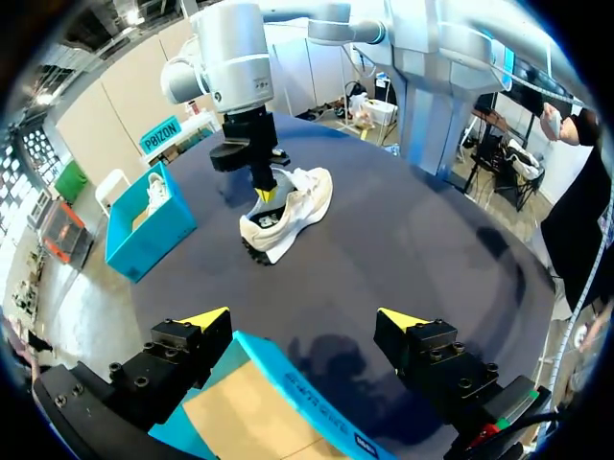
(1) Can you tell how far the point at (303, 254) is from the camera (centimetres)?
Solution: approx. 45.3cm
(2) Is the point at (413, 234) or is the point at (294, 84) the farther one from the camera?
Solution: the point at (294, 84)
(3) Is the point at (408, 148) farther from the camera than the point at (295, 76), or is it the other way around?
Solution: the point at (295, 76)
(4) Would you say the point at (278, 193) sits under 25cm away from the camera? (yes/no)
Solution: no
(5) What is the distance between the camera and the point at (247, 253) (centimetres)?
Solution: approx. 47.8cm
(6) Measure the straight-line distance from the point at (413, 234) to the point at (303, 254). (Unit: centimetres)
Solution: approx. 26.6cm
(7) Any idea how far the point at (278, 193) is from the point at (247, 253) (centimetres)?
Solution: approx. 16.4cm
